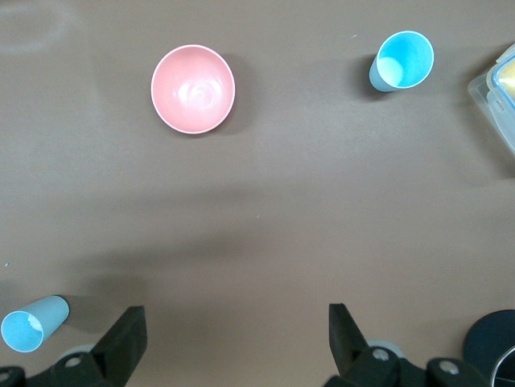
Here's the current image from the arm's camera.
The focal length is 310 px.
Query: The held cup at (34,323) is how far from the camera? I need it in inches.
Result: roughly 22.5 inches
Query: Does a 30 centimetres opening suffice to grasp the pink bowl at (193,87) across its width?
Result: yes
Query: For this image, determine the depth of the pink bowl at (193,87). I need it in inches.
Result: roughly 20.2 inches
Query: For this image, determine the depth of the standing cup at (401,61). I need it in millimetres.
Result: roughly 485 millimetres
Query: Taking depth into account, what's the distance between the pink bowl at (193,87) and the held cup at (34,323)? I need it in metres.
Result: roughly 0.522 metres
